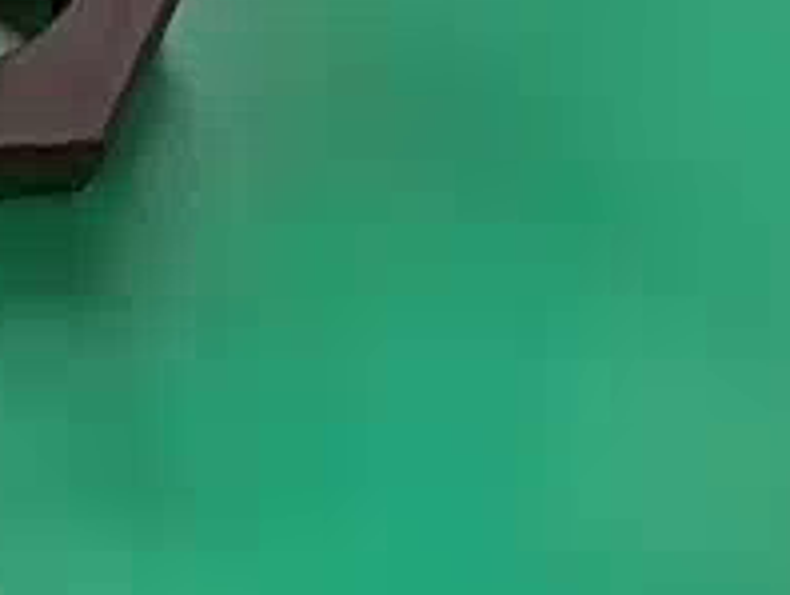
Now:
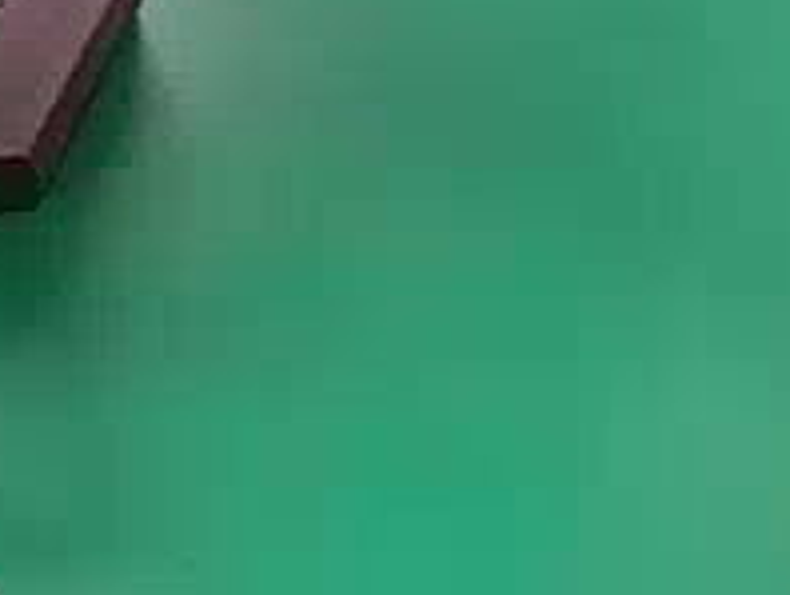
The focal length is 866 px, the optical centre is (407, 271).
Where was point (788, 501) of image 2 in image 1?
[721, 443]
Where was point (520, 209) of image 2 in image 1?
[483, 192]
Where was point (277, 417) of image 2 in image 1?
[284, 375]
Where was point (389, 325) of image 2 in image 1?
[375, 294]
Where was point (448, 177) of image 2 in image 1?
[421, 166]
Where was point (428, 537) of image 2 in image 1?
[416, 478]
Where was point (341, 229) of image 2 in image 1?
[332, 212]
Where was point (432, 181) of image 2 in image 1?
[408, 169]
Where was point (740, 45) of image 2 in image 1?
[664, 48]
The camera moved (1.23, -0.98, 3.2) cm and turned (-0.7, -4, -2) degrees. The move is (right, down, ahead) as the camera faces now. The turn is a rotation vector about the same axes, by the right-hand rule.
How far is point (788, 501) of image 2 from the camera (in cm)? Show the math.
Match in image 1: (721, 443)
Lens distortion: small
Without the rotation = (721, 443) rotated by (0.7, 4, 2) degrees = (784, 449)
Shift in y = 449 − 501 = -52 px
Pixels from centre = 449 − 271 = 178 px
Depth = (focal length × move down − pixels from centre × move ahead) ÷ shift = (866 × (-0.98) − 178 × 3.2) ÷ (-52) = (-848.68 − 569.6) ÷ (-52) = -1418.28 ÷ (-52) = 27.3 cm
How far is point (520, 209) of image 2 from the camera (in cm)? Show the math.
Match in image 1: (483, 192)
Lens distortion: small
Without the rotation = (483, 192) rotated by (0.7, 4, 2) degrees = (547, 184)
Shift in x = 547 − 520 = 27 px
Pixels from centre = 547 − 407 = 140 px
Depth = (focal length × move right − pixels from centre × move ahead) ÷ shift = (866 × 1.23 − 140 × 3.2) ÷ 27 = (1065.18 − 448) ÷ 27 = 617.18 ÷ 27 = 22.9 cm
